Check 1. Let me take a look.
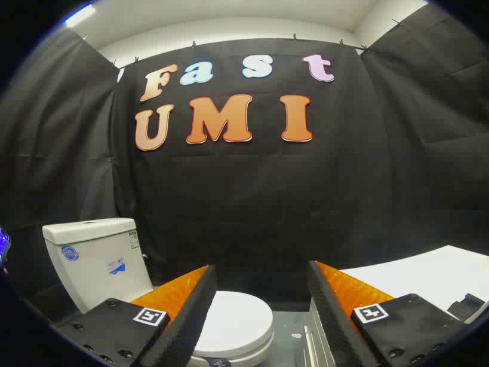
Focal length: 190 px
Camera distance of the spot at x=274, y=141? ~43.4 inches
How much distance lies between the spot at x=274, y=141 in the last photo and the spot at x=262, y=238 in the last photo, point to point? ~26.9 inches
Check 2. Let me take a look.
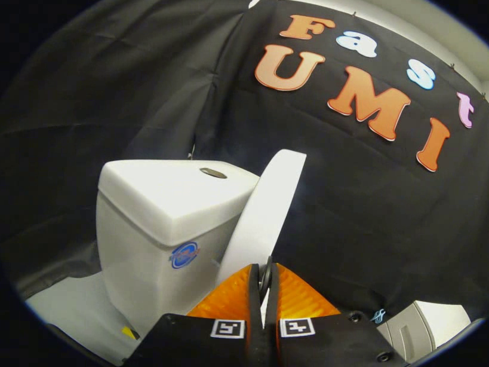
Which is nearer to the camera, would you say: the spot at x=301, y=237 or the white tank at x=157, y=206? The white tank at x=157, y=206
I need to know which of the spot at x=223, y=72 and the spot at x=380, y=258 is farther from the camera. The spot at x=223, y=72
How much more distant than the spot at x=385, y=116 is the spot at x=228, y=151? ~16.5 inches
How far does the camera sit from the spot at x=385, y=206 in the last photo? ~33.3 inches
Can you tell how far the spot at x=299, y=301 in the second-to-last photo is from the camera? ~43.9 inches
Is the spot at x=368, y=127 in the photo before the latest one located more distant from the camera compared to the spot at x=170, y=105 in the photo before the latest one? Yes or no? No
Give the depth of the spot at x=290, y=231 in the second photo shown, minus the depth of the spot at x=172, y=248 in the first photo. -6.8 inches
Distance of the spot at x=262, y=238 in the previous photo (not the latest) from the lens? ~44.7 inches
